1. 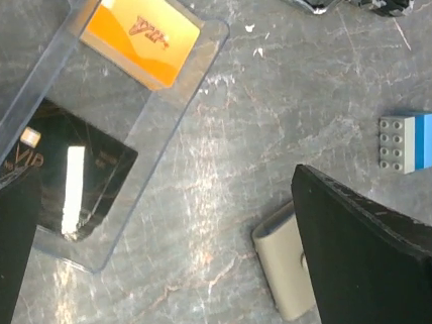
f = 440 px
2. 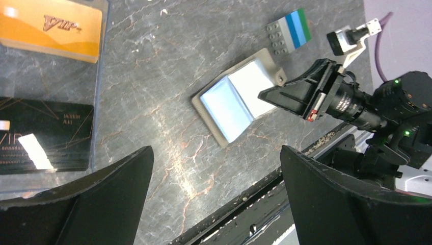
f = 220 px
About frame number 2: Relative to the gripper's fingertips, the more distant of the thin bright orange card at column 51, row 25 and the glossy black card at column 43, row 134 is the thin bright orange card.
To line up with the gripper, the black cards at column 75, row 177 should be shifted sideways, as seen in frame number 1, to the right.
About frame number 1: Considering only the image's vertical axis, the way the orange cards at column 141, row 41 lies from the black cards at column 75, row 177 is up.
